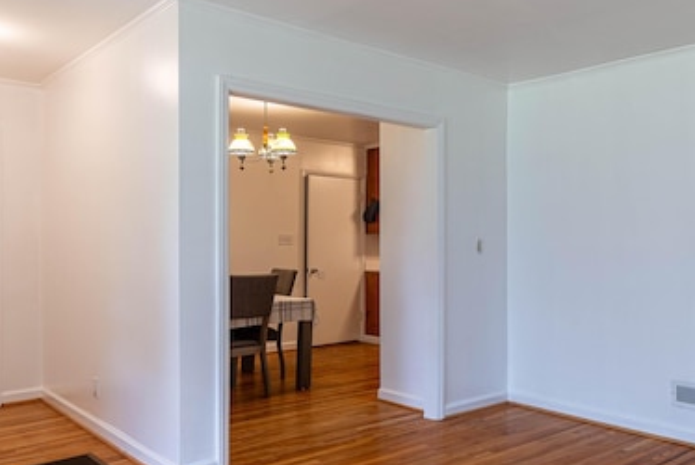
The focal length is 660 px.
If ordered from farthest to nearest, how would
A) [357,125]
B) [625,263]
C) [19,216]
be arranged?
[357,125] → [19,216] → [625,263]

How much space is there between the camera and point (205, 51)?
358 cm

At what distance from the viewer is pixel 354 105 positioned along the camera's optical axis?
4165 mm

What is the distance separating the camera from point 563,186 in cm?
466

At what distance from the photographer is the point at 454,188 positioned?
4.74m

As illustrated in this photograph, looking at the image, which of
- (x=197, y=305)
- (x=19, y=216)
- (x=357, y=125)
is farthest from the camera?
(x=357, y=125)

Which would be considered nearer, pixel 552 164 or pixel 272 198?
pixel 552 164

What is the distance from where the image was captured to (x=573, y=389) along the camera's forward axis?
458 cm

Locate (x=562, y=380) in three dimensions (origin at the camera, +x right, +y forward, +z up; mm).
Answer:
(1573, 4660, -1083)

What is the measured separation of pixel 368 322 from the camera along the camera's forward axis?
323 inches

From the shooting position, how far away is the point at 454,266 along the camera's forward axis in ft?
15.5

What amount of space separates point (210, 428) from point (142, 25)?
2.27 metres

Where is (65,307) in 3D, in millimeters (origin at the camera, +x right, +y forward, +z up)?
(-2022, 5074, -548)

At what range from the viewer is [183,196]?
3510mm

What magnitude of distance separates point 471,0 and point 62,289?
3632 mm

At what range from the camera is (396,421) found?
4.61m

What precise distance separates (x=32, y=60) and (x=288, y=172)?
329 centimetres

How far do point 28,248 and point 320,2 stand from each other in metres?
3.42

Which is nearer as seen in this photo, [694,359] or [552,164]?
[694,359]

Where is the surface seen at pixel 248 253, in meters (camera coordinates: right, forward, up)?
(-1.08, 7.49, -0.24)

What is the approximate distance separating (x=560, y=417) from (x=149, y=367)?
2.79 meters

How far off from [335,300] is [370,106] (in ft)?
13.7

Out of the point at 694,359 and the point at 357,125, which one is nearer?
the point at 694,359
